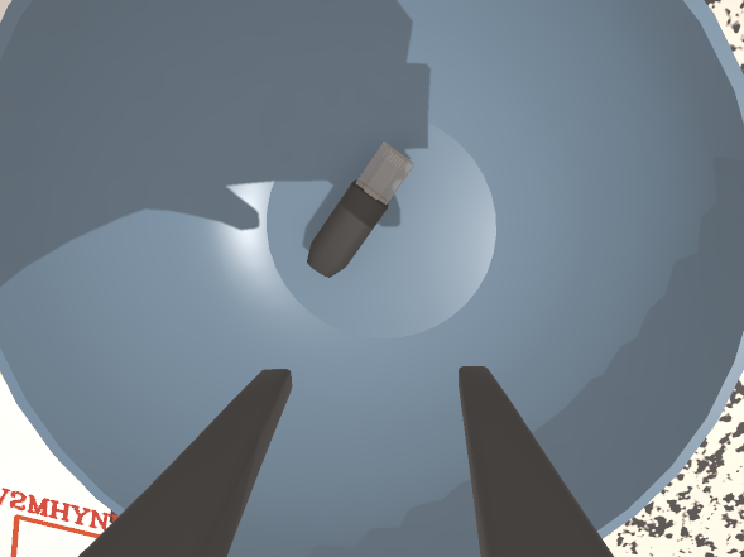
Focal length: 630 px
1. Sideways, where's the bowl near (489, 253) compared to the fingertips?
34 mm to the right.
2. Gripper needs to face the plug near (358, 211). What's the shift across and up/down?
9 mm to the left, 27 mm up.
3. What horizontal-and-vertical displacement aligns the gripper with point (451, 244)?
21 mm to the right, 13 mm up.
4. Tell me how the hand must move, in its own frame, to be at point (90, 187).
82 mm to the left, 36 mm up, 46 mm forward.
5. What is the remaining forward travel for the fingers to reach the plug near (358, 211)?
61 mm.
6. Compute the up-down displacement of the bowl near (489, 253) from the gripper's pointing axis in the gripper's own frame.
10 mm up.
